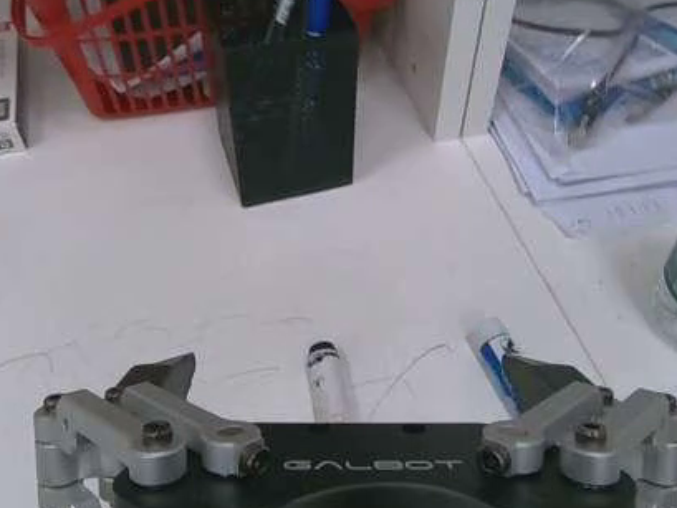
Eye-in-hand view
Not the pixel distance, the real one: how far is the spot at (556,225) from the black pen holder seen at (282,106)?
About 176 mm.
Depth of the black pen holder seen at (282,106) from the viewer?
Approximately 348 mm.
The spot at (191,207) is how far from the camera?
393 mm.
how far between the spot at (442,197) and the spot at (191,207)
It's about 155 mm.
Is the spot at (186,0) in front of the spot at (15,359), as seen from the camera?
Nope
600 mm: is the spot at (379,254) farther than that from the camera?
Nope
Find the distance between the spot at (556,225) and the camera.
It's roughly 386 mm from the lens.
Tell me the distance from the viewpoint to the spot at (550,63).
It's about 417 mm away.
